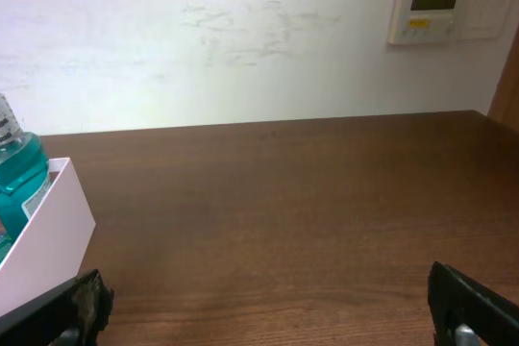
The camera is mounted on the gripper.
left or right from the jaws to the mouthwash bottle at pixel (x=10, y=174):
Left.
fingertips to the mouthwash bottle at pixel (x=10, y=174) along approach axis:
14 cm.
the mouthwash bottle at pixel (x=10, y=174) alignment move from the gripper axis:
Left: 19 cm, then down: 3 cm.
